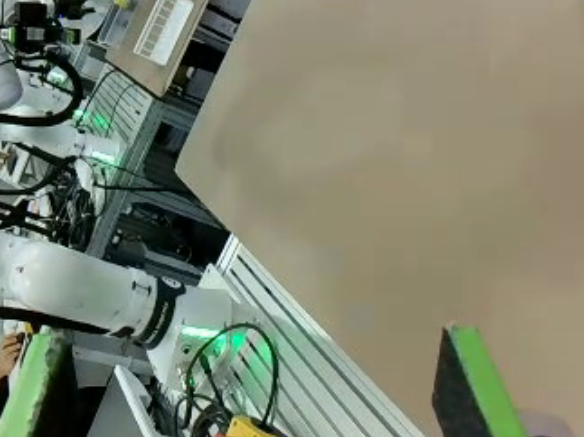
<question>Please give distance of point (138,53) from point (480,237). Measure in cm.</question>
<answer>Around 198.8 cm</answer>
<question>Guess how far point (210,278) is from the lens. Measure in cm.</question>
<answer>Around 125.4 cm</answer>
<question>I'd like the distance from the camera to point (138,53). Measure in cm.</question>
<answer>Around 230.3 cm</answer>
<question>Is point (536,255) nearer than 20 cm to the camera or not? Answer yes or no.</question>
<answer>No</answer>
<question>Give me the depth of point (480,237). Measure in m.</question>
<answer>Around 0.561 m</answer>
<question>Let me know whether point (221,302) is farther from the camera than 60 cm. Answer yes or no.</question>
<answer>Yes</answer>
